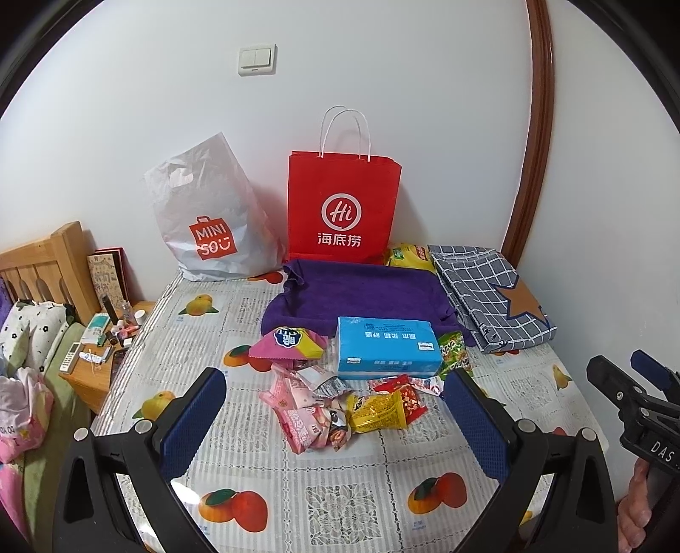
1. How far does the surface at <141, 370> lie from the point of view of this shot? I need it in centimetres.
Approximately 33.4 cm
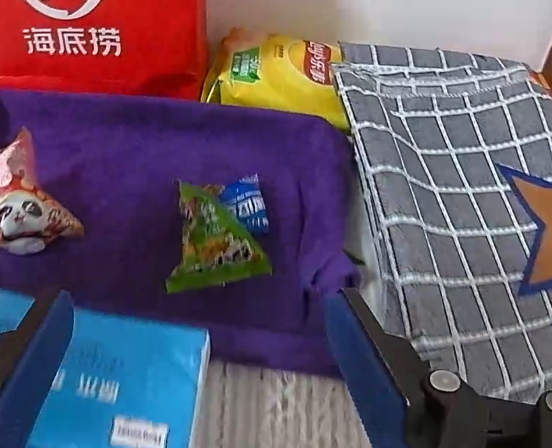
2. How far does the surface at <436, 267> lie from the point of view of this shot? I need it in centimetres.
Approximately 28.1 cm
